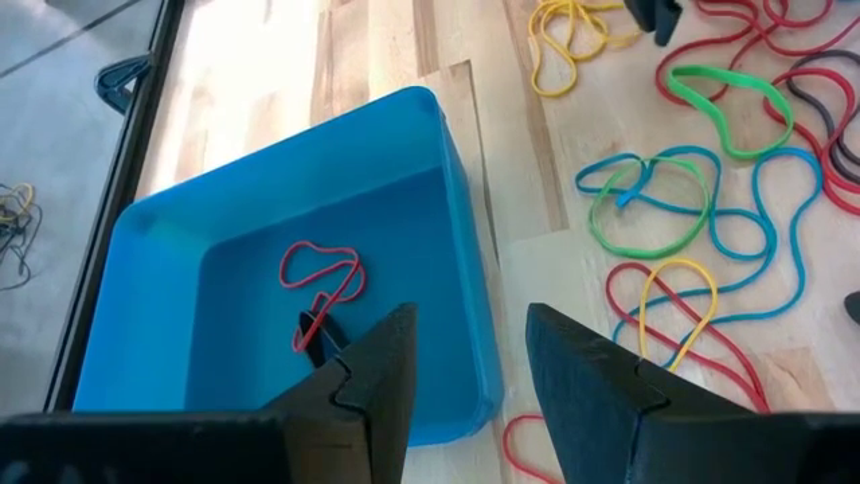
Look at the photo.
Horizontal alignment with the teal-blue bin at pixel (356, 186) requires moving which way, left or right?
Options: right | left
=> left
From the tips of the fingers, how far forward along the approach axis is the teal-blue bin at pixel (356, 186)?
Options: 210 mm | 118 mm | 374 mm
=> 210 mm
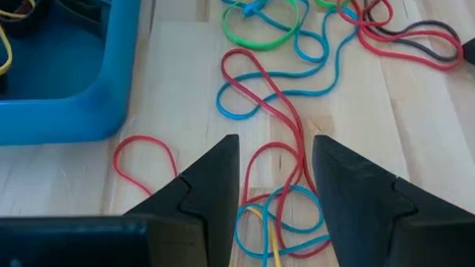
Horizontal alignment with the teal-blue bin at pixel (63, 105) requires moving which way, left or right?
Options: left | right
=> left
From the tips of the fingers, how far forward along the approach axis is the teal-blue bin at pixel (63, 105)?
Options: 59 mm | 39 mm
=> 39 mm
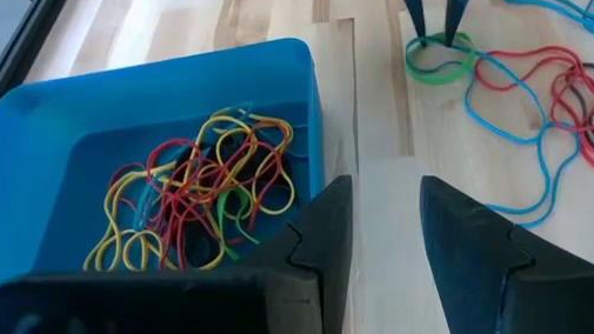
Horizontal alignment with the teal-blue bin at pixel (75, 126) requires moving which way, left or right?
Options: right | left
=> left
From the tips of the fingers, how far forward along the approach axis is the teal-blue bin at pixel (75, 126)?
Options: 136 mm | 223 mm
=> 223 mm
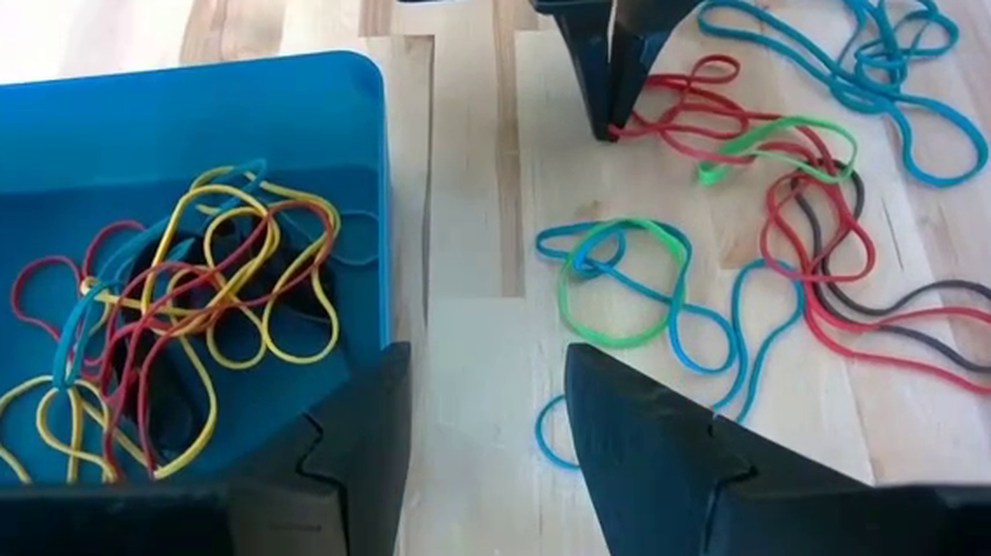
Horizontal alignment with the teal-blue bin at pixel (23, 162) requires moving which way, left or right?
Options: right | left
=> left
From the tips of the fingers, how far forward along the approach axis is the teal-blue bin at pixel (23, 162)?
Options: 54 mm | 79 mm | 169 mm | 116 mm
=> 169 mm
